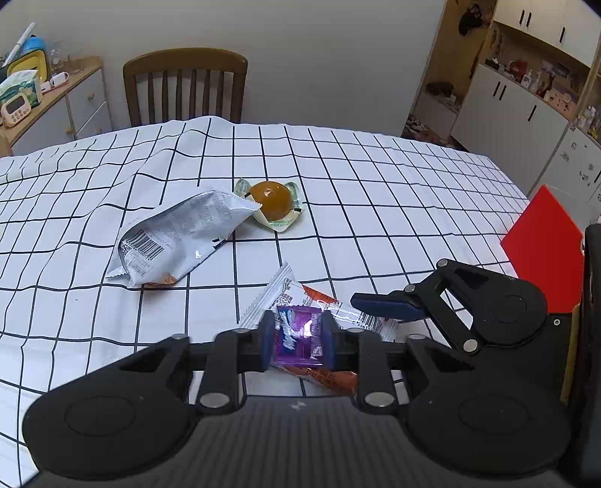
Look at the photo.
Operator: Which one's further back, the surface at (107, 164) or the surface at (230, 327)?
Robot: The surface at (107, 164), I'd say.
Operator: What distance is the surface at (416, 252) from the camera at? No need to be exact.
Robot: 27 centimeters, roughly.
Operator: distance camera the surface at (213, 85)
No need to be exact.
Robot: 80 centimeters, roughly.
Operator: Tell me if the surface at (401, 178) is nearer to the camera than 50 centimeters. True or false?
Robot: true
Operator: How far is the surface at (280, 338) from me, looking through this camera? No need to be exact.
Robot: I'd estimate 13 centimeters.
Operator: I'd like the distance from the camera to the surface at (290, 246). No need to be exact.
Robot: About 25 centimeters.
